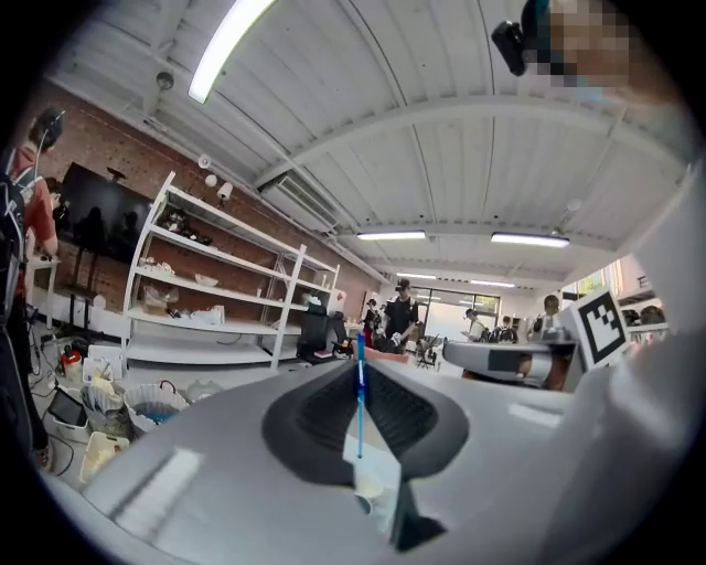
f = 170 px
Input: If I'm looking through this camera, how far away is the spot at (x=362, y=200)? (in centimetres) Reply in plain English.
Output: About 248 centimetres.
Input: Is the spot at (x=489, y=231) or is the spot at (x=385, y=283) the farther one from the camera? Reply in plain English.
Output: The spot at (x=385, y=283) is more distant.
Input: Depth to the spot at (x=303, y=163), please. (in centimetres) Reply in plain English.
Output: Roughly 190 centimetres from the viewpoint.
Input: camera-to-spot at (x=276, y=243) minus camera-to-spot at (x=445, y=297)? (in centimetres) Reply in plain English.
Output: Around -310 centimetres, I think.
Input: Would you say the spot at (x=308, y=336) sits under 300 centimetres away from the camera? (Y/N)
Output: Y
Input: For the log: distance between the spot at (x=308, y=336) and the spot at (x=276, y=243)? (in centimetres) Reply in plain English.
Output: Close to 141 centimetres.
